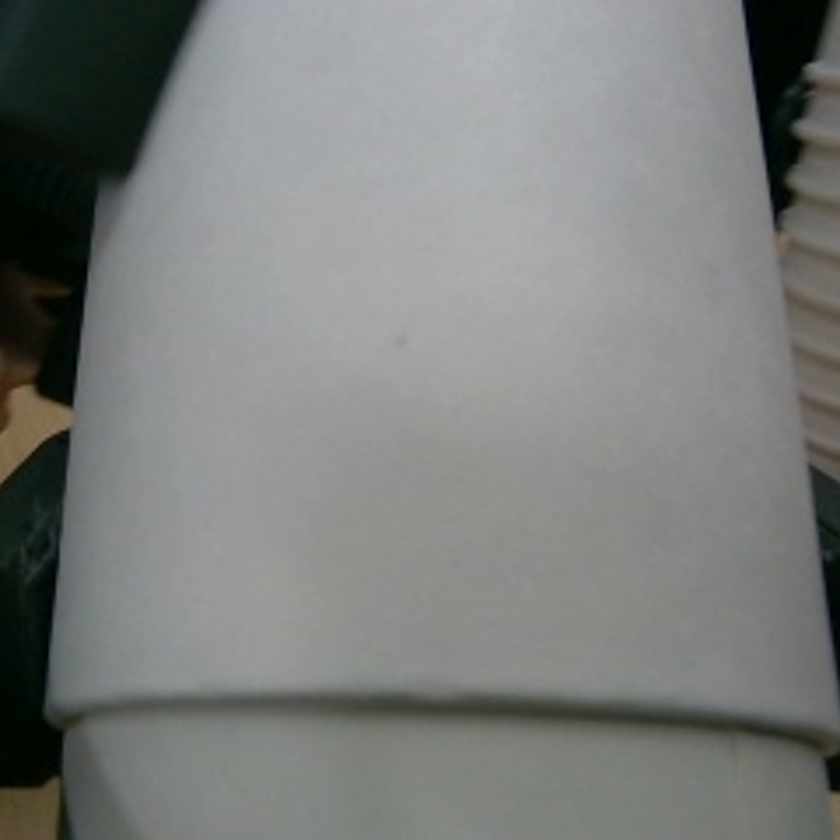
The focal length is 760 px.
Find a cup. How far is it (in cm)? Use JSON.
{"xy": [435, 348], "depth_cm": 5.3}
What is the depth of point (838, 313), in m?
0.220
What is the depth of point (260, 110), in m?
0.060
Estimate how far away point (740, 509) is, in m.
0.056
